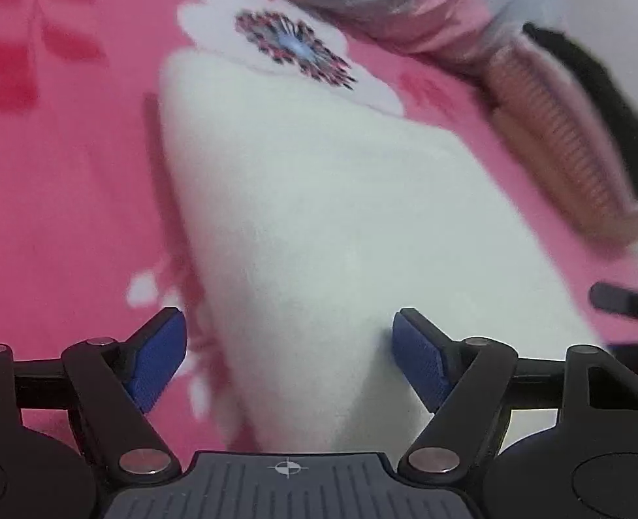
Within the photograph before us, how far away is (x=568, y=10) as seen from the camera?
144.9 centimetres

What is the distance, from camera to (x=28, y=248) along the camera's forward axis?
0.542 feet

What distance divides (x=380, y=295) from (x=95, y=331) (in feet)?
0.34

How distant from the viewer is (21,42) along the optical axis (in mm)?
234

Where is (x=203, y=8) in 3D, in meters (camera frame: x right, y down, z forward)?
(-0.103, -0.225, 0.391)

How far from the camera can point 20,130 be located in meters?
0.20

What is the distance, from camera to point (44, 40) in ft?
0.81

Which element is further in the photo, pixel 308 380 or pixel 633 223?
pixel 633 223

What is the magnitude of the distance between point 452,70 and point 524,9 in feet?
0.53

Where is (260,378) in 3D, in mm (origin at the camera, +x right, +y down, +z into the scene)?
(-18, 38, 152)

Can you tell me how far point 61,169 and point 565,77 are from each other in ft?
1.87

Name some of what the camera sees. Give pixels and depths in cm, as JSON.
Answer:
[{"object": "white fuzzy garment", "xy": [321, 200], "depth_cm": 19.5}]

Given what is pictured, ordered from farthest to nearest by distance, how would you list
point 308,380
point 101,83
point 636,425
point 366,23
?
point 366,23
point 101,83
point 308,380
point 636,425

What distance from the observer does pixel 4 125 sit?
7.54 inches

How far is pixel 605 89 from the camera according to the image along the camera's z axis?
51.2 cm

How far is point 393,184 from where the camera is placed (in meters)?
0.23

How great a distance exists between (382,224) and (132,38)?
9.27 inches

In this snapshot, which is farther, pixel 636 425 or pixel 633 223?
pixel 633 223
